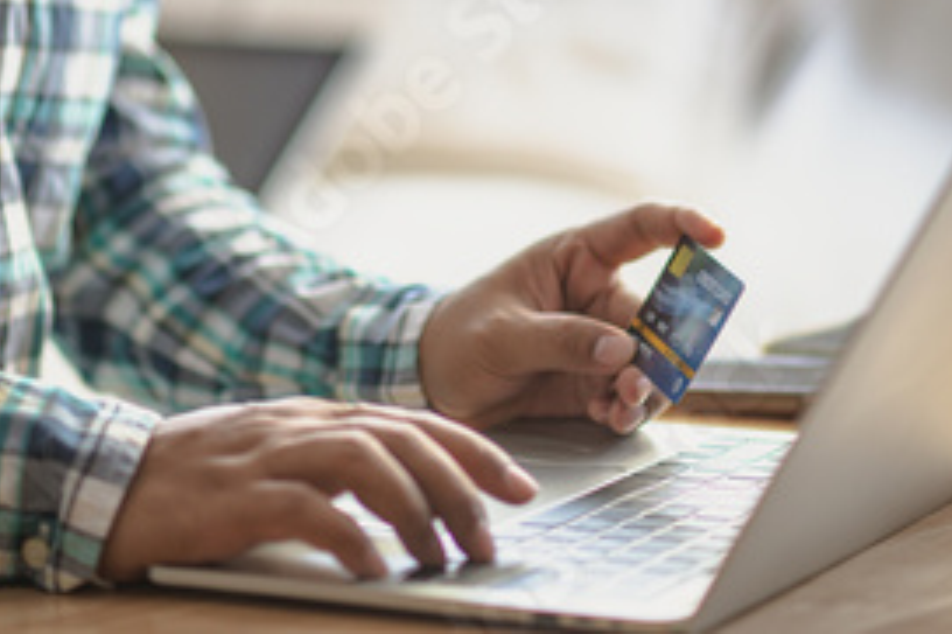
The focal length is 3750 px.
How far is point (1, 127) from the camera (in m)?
1.610
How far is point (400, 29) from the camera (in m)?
2.859
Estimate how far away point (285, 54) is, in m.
2.918
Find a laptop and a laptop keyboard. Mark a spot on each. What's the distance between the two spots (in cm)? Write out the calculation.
Laptop: at (876, 397), depth ~ 129.3 cm
Laptop keyboard: at (652, 516), depth ~ 138.5 cm
Offset in the image plane ~ 9.0 cm
Depth offset = 138.5 - 129.3 = 9.2 cm
Straight-line distance = sqrt(offset in the image plane**2 + depth offset**2) = sqrt(9.0**2 + 9.2**2) = 12.9 cm
